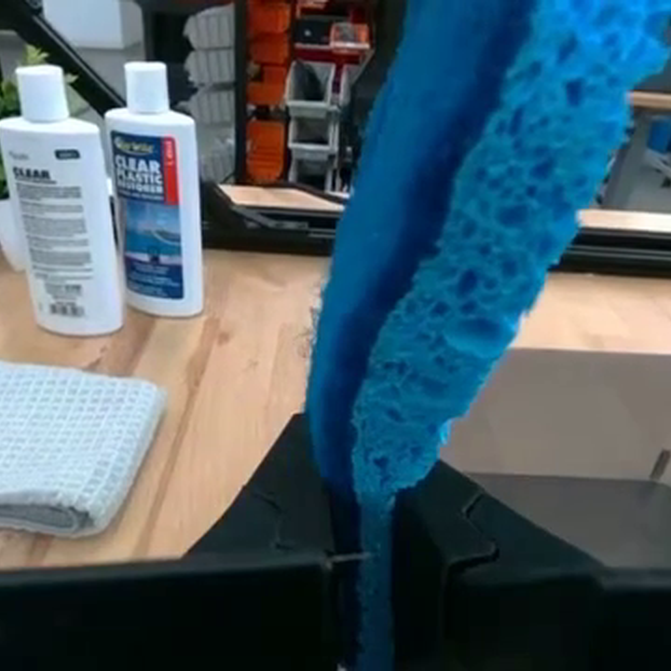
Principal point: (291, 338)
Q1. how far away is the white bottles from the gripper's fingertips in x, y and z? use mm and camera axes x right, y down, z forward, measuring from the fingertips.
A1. (-154, -103, 281)

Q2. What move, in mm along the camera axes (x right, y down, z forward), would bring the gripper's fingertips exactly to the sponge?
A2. (9, -28, -47)

